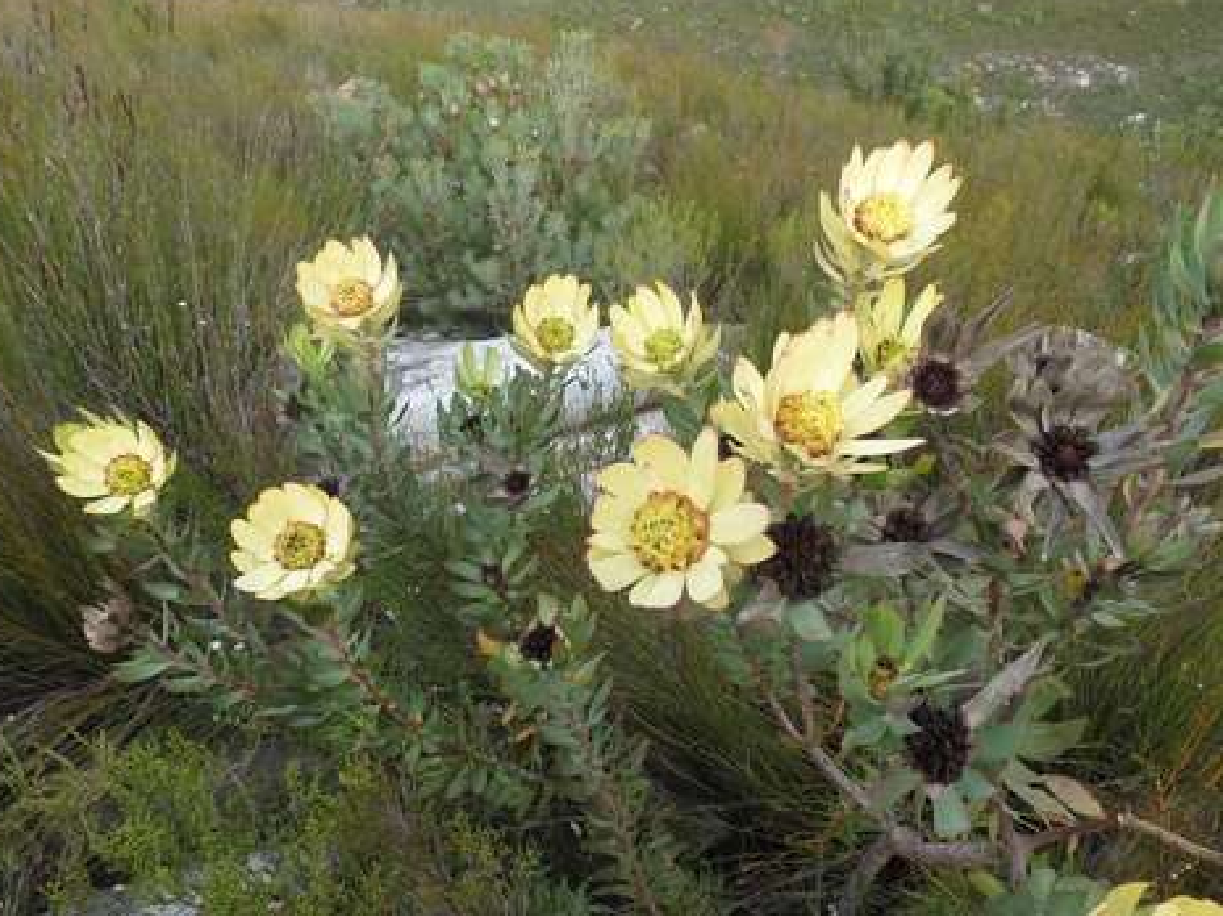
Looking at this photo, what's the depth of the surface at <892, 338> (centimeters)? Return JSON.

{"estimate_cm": 81.5}

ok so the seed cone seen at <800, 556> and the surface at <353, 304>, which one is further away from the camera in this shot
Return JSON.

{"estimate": "surface at <353, 304>"}

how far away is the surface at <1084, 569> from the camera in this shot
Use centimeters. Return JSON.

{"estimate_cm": 76.6}

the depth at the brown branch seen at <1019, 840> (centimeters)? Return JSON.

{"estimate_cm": 75.5}

